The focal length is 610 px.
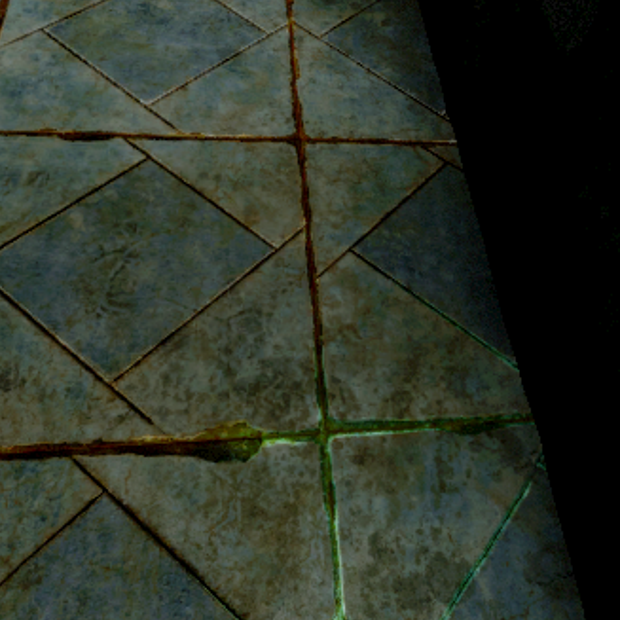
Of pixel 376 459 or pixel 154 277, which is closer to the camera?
pixel 376 459

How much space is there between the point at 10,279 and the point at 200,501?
94cm

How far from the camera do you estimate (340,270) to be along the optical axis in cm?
211

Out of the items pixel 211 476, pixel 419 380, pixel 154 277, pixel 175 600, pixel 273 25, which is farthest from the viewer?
pixel 273 25

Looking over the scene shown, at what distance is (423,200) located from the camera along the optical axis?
2.30 metres

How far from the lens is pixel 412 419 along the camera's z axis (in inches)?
72.7

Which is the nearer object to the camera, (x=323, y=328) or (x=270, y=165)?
(x=323, y=328)

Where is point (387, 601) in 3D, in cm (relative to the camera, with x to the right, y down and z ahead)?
(21, 76, 159)

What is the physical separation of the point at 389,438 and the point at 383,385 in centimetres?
17

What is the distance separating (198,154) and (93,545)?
1385 millimetres

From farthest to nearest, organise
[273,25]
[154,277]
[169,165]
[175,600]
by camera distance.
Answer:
1. [273,25]
2. [169,165]
3. [154,277]
4. [175,600]

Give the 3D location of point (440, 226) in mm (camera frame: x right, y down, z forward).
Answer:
(499, -316, 2238)

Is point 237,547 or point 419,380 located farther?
point 419,380

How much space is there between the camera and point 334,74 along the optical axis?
2.62m

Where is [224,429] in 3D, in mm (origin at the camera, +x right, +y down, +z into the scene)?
(-238, 342, 1798)

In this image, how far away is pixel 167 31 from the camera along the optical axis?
268cm

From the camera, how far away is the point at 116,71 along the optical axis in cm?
252

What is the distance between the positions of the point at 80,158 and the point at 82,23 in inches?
31.1

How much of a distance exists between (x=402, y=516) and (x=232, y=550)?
0.47m

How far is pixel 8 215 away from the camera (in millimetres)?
2123

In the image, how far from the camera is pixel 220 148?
92.5 inches

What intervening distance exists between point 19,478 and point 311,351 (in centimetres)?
86

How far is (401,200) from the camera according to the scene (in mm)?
2290
